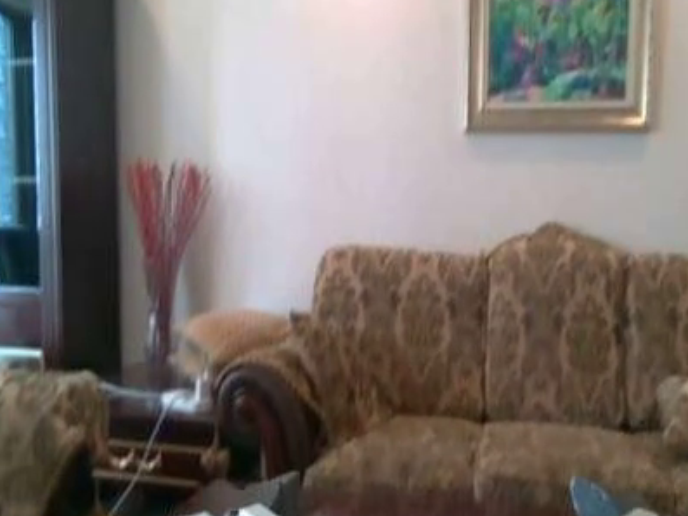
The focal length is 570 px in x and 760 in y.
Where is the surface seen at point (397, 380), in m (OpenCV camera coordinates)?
(0.218, 0.375, 2.278)

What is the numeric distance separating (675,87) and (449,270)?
3.778 feet

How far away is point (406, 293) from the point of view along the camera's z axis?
234.0cm

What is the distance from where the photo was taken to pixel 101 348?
2933mm

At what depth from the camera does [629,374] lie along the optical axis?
2.049 m

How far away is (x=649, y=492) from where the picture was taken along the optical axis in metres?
1.453

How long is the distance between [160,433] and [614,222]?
1.963 metres

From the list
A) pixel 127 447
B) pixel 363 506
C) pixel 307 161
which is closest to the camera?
pixel 363 506

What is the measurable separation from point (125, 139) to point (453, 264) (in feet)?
5.936

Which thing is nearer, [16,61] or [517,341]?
[517,341]

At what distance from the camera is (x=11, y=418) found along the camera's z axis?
4.745 feet

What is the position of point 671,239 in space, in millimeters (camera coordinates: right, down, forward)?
(1411, -61, 2309)

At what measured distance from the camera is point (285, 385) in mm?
1860

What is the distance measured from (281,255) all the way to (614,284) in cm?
153.5

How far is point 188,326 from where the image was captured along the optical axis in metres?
2.492

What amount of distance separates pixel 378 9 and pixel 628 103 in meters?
1.174

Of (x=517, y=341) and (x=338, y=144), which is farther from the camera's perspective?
(x=338, y=144)

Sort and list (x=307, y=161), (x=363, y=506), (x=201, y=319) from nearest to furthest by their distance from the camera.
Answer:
(x=363, y=506), (x=201, y=319), (x=307, y=161)

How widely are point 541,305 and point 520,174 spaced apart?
1.773 ft

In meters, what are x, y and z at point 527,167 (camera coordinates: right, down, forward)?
(0.827, -0.307, 2.500)

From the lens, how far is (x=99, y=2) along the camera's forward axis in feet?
9.728

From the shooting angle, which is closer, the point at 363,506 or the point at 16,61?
the point at 363,506

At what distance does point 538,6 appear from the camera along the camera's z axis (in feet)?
8.114
